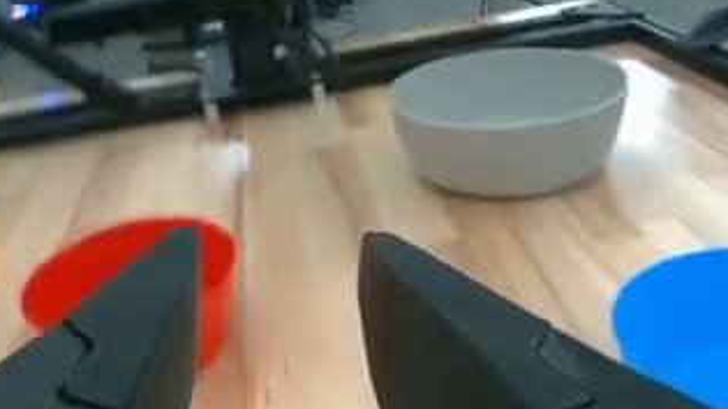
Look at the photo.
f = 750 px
Measured from the camera, is the spot at pixel (622, 294) farther than the spot at pixel (595, 35)? Return a boolean.
False

Measured from the camera, is the spot at pixel (676, 368) farther than the spot at pixel (21, 333)? Return a boolean.
False

Measured from the camera, is the spot at pixel (216, 54) farther than the spot at pixel (350, 322)? Return a boolean.
True

How far does the spot at pixel (373, 86) lie from the point of view of this shot? Tell me briefly.
753 mm.

Using depth, how far is the spot at pixel (622, 294) from the spot at pixel (676, 368)? Answer in a sentence.
It comes to 46 mm.

Calculate the distance from the spot at pixel (595, 35) to the spot at pixel (373, 86). Tell me briefly.
224 mm

How far would I have to move to get from the spot at pixel (21, 333) to the spot at pixel (350, 322) in a straight line? Answer in a sentence.
That's roughly 200 mm.

